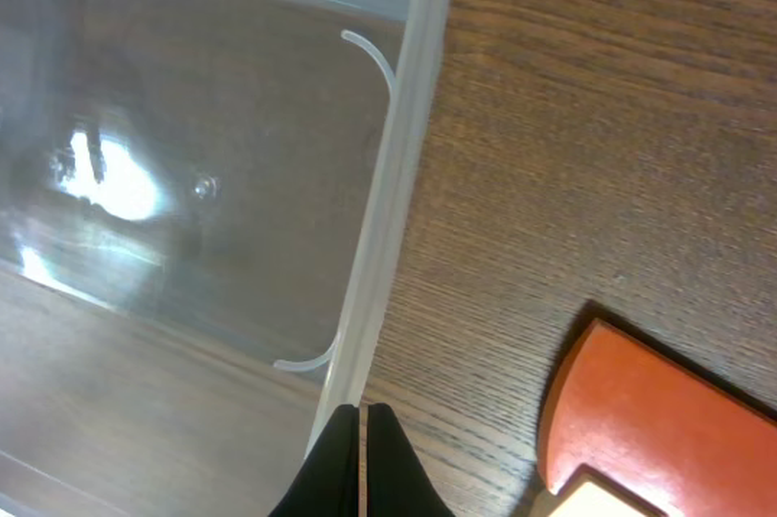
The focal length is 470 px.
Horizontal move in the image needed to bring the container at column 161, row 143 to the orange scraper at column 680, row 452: right.
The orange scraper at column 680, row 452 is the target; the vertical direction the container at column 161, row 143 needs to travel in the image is down.
